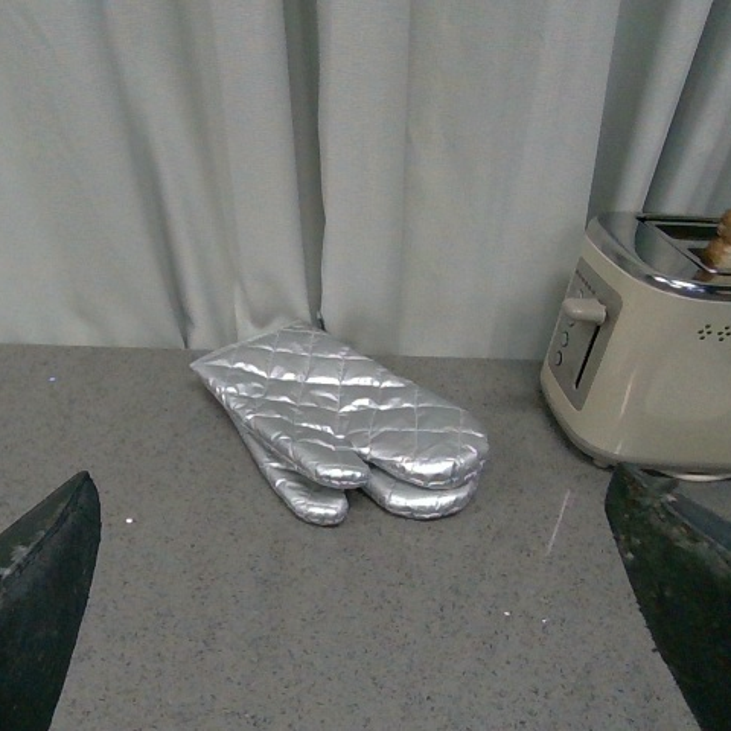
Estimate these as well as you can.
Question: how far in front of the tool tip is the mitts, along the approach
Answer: 36.9 centimetres.

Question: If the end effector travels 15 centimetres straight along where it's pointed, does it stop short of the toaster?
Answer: Yes.

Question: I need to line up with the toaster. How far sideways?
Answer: 27.3 centimetres to the right.

